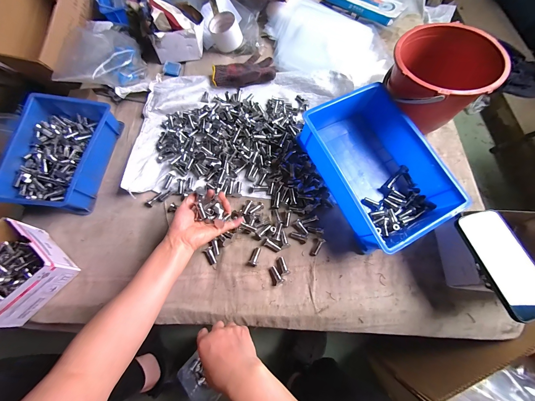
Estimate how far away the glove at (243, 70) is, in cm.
63.7
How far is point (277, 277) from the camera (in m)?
0.435
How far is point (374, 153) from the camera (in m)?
0.410
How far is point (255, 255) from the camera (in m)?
0.451
